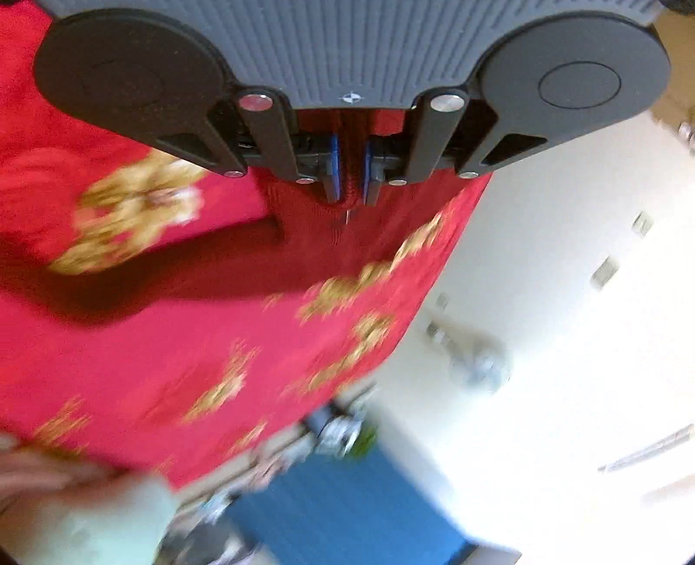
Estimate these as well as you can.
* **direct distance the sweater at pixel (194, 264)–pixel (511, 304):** 7.2 feet
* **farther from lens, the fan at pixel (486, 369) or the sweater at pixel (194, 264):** the fan
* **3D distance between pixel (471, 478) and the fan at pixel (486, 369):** 2.8 feet
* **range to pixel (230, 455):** 4.1 feet
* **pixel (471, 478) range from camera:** 6.4 feet
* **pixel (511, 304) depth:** 6.8 feet
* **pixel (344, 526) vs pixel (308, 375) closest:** pixel (308, 375)
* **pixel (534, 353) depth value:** 6.7 feet
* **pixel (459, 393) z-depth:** 7.6 feet
